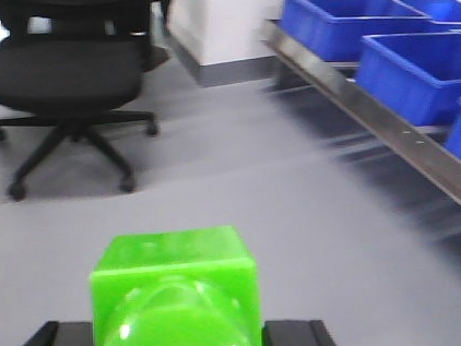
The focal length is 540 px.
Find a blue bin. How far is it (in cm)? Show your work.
Location: (330, 20)
Edge pixels: (281, 24), (426, 27)
Apparent size = √((426 − 281)² + (27 − 24)²) = 145 px
Real size ≈ 52.3 cm
Depth = focal length × real size / apparent size = 540 × 52.3 / 145 = 194.8 cm
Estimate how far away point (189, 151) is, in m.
2.084
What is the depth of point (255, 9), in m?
2.306
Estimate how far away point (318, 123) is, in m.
2.261
